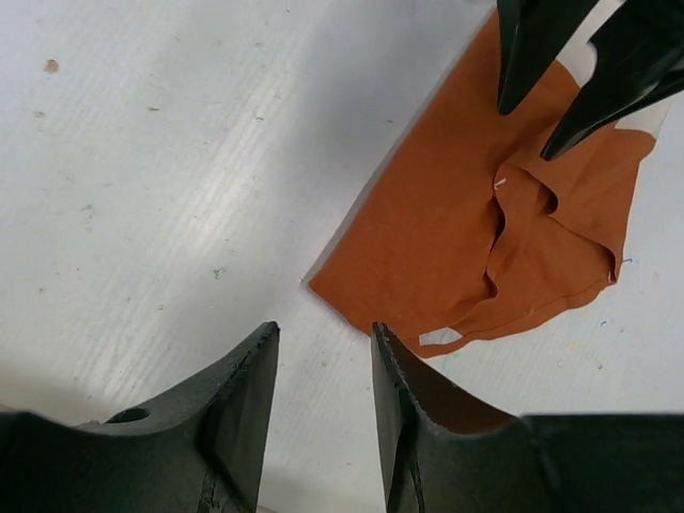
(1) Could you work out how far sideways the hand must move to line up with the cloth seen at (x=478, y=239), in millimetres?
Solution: Looks like 86mm right.
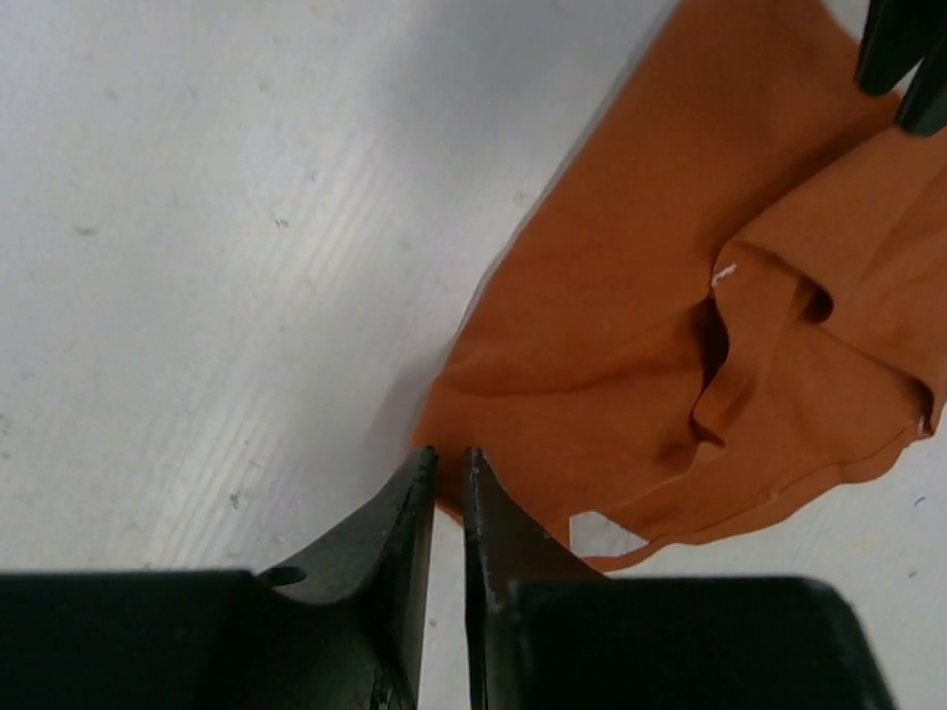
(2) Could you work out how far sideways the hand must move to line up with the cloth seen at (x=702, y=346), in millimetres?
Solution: Looks like 84mm right.
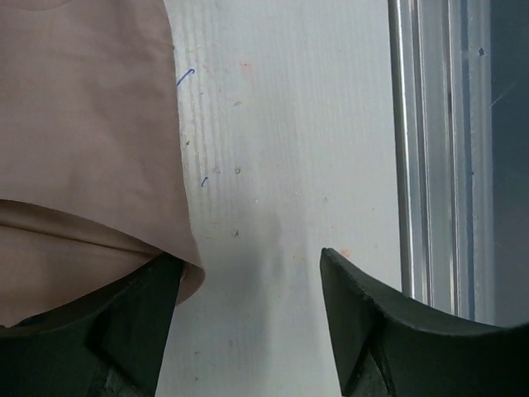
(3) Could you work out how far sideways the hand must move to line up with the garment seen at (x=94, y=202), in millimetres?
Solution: Looks like 62mm left.
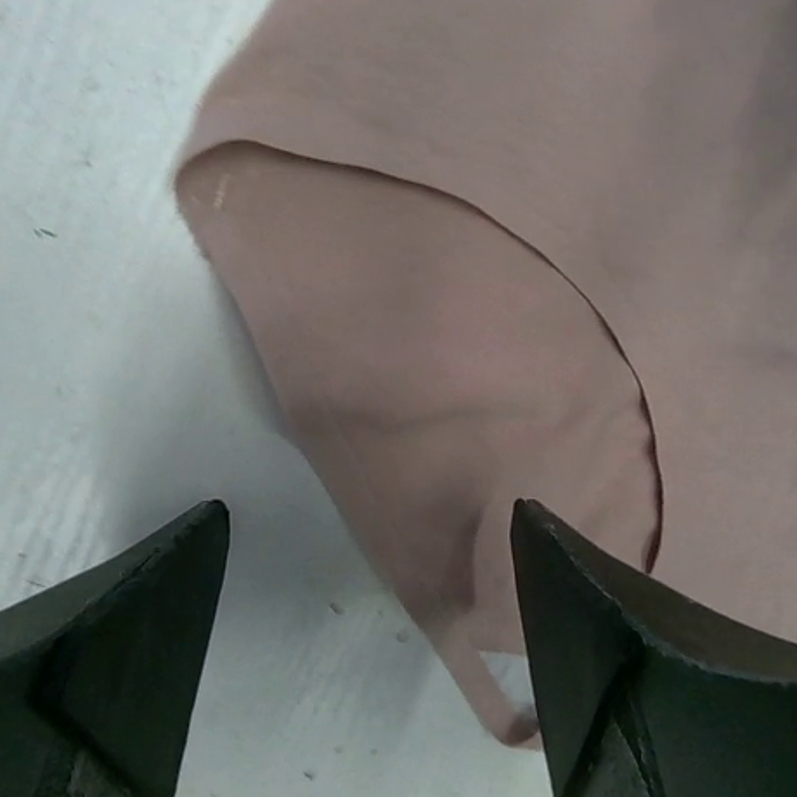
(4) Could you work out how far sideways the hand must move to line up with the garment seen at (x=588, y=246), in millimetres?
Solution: Looks like 52mm right.
